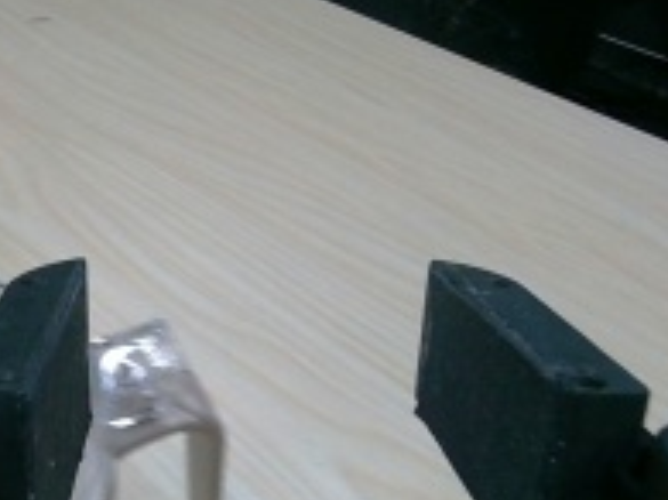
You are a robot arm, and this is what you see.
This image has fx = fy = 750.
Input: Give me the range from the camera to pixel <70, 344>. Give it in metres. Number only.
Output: 0.084
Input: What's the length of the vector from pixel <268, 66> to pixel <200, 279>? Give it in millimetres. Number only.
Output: 227
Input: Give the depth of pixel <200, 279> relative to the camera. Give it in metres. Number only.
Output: 0.327
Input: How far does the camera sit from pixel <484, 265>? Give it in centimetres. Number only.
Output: 37.5
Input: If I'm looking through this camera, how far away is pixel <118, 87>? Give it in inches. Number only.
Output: 17.7
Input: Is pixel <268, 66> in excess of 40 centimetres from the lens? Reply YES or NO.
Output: YES
